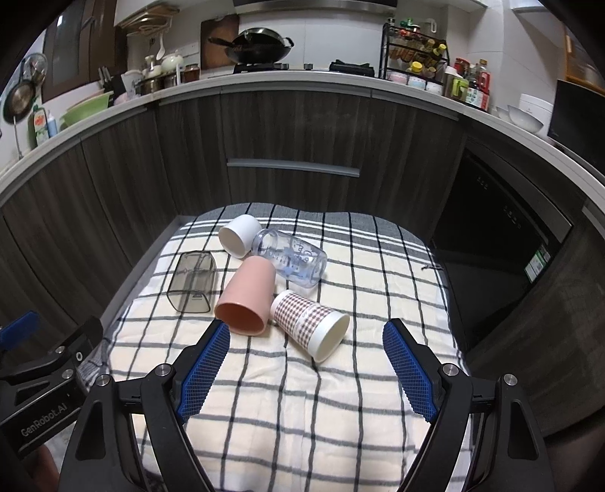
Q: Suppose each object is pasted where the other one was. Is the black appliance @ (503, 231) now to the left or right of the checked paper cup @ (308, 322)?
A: Left.
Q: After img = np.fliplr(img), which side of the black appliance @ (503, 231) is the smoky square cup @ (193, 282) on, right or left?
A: Right.
